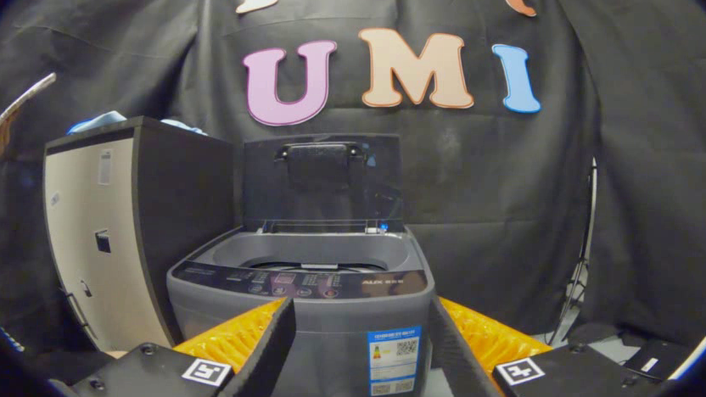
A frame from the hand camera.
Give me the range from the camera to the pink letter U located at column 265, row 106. The distance between the lens and the pink letter U located at column 265, row 106 is 76.1 cm.
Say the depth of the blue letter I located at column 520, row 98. The distance from the camera to the blue letter I located at column 520, row 98 is 74.3 cm.
